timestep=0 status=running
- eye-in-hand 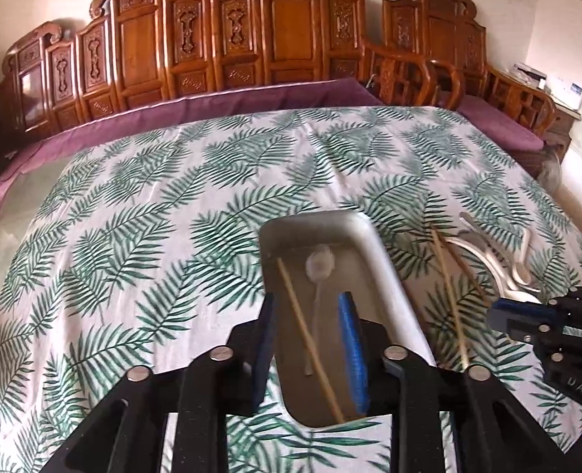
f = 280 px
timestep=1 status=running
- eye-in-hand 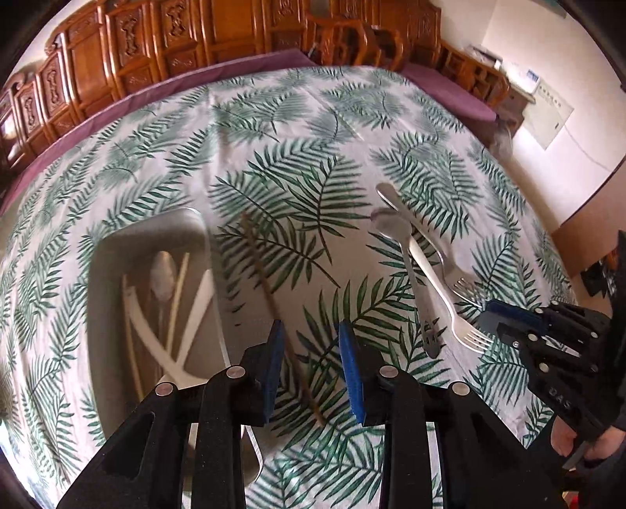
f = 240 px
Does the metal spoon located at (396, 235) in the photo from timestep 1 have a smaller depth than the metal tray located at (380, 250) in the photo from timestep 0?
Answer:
yes
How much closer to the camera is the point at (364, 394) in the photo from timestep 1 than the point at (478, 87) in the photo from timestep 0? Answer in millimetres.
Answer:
1121 millimetres
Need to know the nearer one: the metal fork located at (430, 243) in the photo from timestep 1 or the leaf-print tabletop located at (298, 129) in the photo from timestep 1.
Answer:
the metal fork
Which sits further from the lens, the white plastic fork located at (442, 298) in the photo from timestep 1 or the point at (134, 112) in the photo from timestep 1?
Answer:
the point at (134, 112) in the photo from timestep 1
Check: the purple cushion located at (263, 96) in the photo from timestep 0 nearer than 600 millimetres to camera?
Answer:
no
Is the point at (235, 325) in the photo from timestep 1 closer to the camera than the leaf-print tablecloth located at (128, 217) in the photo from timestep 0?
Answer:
yes
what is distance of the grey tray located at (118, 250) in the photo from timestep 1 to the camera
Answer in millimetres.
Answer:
~168 millimetres
